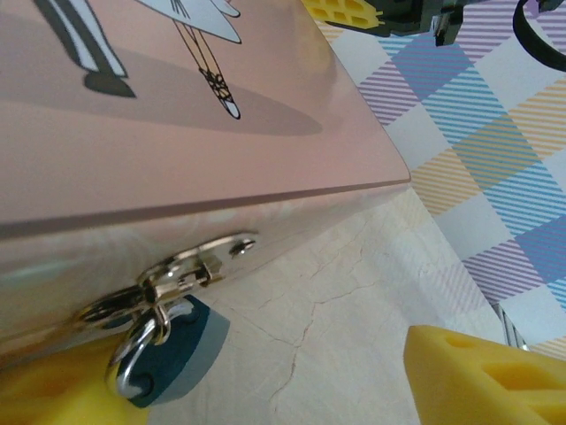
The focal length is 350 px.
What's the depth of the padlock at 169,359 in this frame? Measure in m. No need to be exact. Its depth is about 0.08m.
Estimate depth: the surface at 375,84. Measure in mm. 587mm.
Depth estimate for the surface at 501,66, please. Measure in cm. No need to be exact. 50cm from the camera.
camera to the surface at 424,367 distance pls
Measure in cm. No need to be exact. Estimated at 8cm.
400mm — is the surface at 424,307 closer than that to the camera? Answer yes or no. Yes.
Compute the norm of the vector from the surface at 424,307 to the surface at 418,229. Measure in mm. I'd say 145mm.
